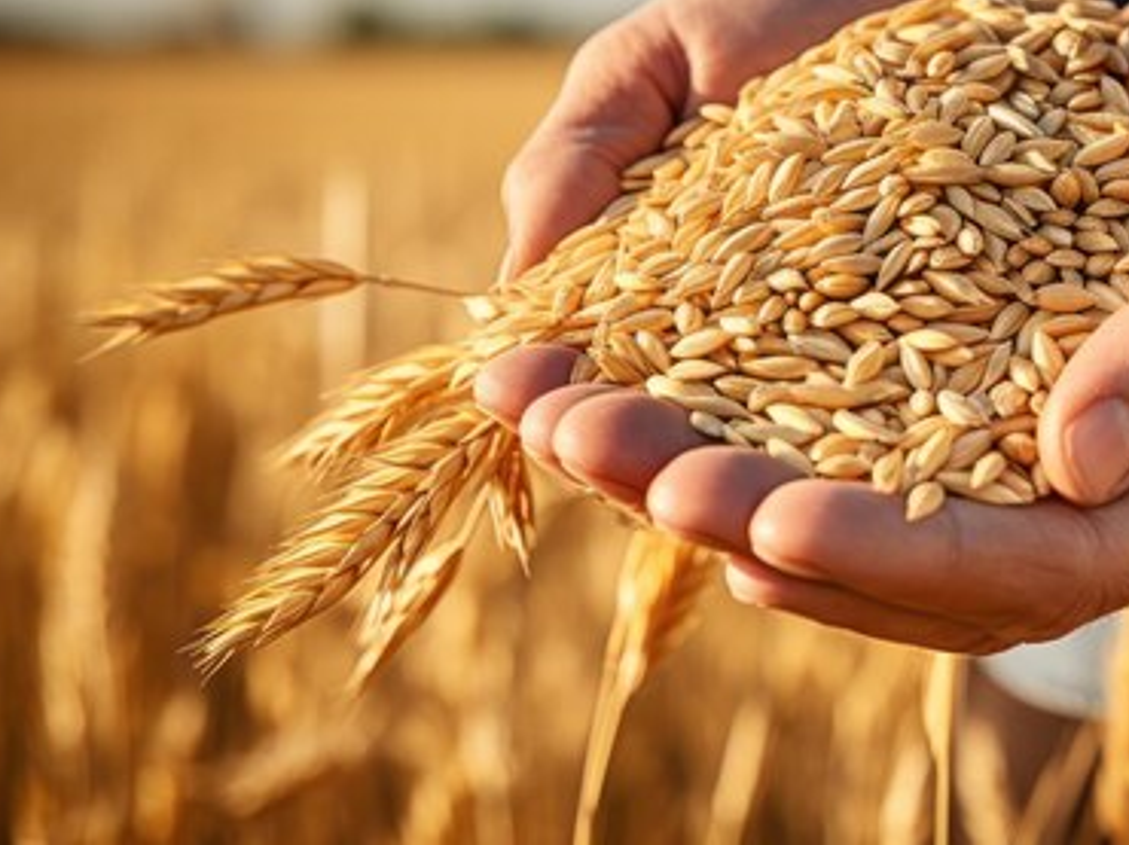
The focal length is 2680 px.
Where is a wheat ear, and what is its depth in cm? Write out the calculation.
Position in the image: (233, 294)
Edge pixels: (83, 321), (462, 294)
Size in the image = sqrt((462 - 83)**2 + (321 - 294)**2) = 380 px
Real size ~ 6.5 cm
Depth = focal length * real size / size in the image = 2680 * 6.5 / 380 = 45.8 cm
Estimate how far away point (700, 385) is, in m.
0.454
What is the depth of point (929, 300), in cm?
46.5
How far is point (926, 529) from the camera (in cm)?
39.9
